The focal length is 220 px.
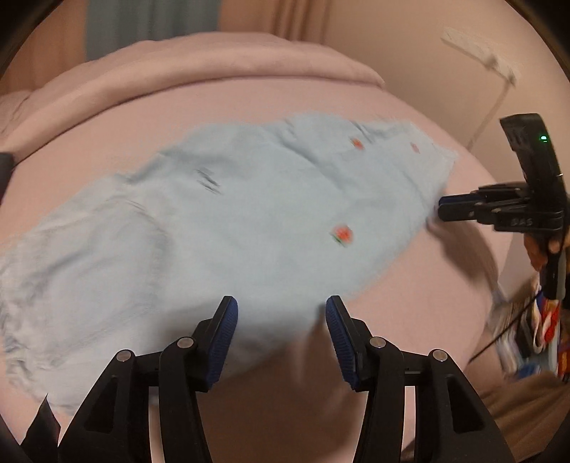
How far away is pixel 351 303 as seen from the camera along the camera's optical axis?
0.114 metres

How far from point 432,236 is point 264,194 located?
0.144 metres

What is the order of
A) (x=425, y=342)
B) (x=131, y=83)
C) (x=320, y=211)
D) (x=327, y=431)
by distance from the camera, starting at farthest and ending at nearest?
1. (x=131, y=83)
2. (x=320, y=211)
3. (x=425, y=342)
4. (x=327, y=431)

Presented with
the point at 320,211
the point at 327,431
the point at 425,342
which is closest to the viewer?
the point at 327,431

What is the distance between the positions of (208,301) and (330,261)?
7.2 centimetres

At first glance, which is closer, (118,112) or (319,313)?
(319,313)

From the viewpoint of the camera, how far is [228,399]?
0.265 feet

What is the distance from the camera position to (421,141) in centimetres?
28.2

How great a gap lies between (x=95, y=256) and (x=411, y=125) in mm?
477

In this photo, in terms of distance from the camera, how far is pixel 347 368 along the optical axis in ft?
0.235

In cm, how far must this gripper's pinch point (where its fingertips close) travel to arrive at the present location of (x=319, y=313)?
2.7

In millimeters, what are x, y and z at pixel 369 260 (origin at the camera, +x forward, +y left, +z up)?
(132, -54, -11)

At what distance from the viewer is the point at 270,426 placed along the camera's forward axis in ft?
0.244

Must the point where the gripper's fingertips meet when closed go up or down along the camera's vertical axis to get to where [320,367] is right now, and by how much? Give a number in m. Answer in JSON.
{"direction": "down", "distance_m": 0.027}

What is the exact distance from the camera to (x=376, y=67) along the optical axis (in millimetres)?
828

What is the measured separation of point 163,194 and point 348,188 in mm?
141

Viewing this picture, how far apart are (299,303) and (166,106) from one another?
1.035ft

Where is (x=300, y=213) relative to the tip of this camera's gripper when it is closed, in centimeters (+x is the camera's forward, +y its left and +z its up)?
(1.5, -1.1, 5.5)

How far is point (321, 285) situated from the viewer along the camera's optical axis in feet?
0.389

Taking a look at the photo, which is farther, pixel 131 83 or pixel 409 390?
pixel 131 83

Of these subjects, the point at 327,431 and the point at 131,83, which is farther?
the point at 131,83

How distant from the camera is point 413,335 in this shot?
0.105m

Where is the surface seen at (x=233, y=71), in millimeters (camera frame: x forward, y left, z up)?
(315, 94, 325)

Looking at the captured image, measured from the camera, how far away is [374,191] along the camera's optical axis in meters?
0.173

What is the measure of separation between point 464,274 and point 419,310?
7.5 centimetres

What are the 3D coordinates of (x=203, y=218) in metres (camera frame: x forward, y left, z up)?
(0.128, 0.049, 0.015)

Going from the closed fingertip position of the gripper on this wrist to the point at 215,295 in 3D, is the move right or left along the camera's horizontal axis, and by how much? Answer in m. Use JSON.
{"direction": "left", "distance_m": 0.035}
